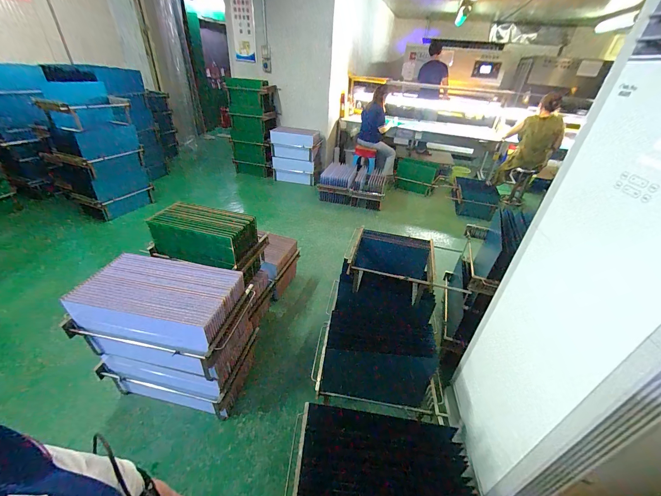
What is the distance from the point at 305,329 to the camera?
1.94 metres

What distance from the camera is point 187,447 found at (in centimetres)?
137.1

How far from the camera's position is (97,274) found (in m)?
1.29

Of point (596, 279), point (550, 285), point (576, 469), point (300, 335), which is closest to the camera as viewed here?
point (576, 469)

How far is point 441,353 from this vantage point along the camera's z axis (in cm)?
175.8

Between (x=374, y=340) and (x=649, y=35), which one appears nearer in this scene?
(x=649, y=35)

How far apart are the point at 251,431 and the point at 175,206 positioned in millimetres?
1345

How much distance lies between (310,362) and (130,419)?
3.109ft

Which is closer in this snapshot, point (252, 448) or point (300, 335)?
point (252, 448)

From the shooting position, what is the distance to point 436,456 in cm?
104.7

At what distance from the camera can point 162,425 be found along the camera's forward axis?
1.42m

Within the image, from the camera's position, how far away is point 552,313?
1.10m

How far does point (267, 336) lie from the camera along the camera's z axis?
1896mm

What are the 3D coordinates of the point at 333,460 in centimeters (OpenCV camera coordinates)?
(1.0, 82.7, 110.4)

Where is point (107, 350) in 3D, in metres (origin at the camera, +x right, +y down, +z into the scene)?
(-1.031, 0.472, 1.312)

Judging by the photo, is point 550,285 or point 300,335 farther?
point 300,335

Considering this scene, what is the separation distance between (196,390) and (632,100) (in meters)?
1.91

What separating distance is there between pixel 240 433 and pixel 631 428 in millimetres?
1484

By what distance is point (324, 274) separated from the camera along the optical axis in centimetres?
263.6

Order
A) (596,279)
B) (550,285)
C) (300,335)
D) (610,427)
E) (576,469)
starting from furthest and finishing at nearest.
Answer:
(300,335)
(550,285)
(596,279)
(576,469)
(610,427)

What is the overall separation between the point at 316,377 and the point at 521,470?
0.88 m

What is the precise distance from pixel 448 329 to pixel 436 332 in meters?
0.09

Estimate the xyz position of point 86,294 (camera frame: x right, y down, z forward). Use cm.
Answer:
(-100.5, 19.0, 116.5)
